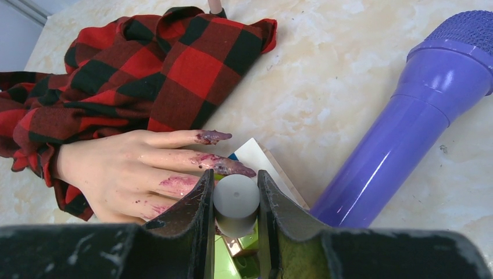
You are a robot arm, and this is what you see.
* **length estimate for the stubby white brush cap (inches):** 1.2
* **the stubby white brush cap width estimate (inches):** 0.6
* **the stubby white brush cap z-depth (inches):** 4.3
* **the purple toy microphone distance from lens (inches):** 5.3
